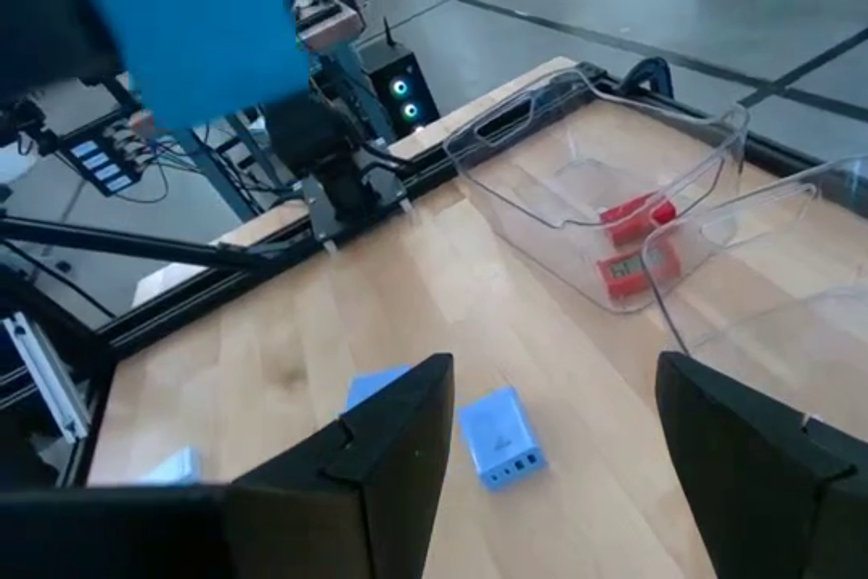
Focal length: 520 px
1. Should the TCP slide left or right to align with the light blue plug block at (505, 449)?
Left.
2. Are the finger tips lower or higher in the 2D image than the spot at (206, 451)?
Higher.
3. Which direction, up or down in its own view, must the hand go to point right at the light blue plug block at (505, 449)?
Down.
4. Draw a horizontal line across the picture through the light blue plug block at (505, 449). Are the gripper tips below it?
No.
